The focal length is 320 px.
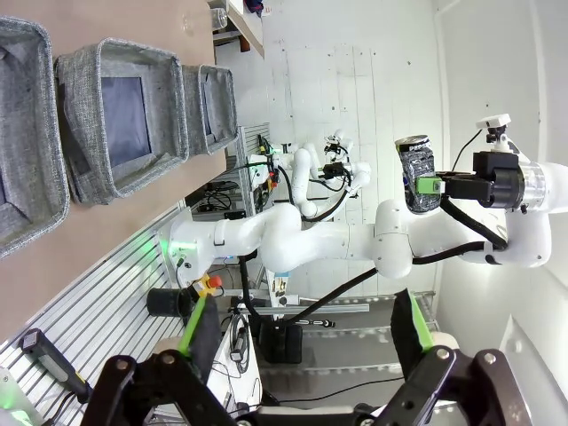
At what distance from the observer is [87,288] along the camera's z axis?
1.866ft

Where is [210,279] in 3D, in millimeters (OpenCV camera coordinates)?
(-262, 204, 1053)

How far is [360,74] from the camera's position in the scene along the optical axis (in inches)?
127.45

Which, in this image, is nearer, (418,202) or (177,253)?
(418,202)

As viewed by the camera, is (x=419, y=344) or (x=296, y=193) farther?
(x=296, y=193)

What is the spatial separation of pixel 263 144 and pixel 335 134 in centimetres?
134.7

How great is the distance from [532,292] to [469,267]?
1130 millimetres

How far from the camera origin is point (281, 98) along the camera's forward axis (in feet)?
11.225

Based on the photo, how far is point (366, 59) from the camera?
10.408ft

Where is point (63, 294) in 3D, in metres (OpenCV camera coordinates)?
(-0.429, 0.144, 0.497)

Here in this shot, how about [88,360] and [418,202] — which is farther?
[88,360]

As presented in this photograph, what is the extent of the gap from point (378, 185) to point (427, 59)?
1.583 meters

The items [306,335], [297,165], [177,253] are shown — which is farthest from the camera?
[306,335]

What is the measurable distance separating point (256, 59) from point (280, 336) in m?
2.954

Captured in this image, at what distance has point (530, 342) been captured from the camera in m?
1.711

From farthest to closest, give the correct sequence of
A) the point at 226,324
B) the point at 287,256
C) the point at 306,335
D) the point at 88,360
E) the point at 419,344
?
the point at 306,335
the point at 226,324
the point at 287,256
the point at 88,360
the point at 419,344

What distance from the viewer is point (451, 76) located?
2.883 meters

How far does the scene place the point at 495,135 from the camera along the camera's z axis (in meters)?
0.424

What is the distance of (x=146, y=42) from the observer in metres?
0.566

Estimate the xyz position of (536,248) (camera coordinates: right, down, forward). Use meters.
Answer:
(0.444, 0.054, 0.455)

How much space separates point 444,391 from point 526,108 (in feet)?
7.779

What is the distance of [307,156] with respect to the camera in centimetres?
200.9

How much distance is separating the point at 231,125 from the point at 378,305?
363.3cm
